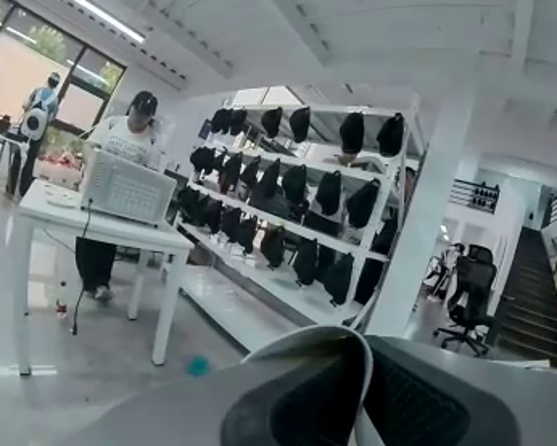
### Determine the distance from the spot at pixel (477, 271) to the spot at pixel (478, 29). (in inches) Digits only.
87.4

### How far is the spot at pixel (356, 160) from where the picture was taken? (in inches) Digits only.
63.5

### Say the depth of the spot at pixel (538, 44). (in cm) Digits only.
86.1

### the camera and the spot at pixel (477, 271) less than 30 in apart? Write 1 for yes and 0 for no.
0

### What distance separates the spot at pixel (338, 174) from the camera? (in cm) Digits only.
136.5

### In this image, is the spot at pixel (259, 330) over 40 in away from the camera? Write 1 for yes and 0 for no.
1

